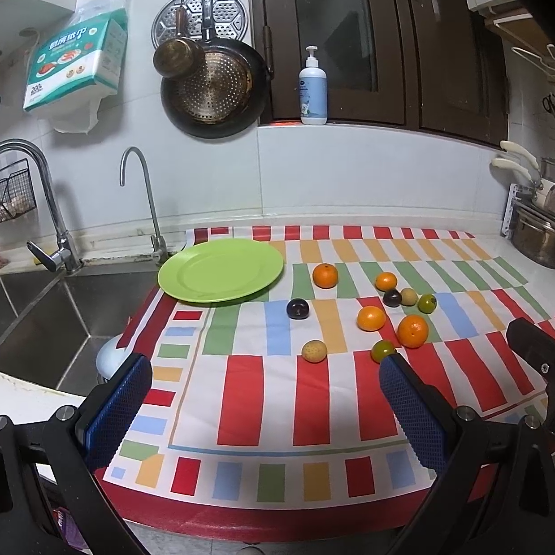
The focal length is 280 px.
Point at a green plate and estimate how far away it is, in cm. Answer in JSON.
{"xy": [217, 270], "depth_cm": 48.8}
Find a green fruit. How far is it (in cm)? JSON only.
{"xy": [426, 303], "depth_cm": 34.6}
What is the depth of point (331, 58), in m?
0.490
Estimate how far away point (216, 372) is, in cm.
29.4
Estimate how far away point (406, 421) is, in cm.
7.7
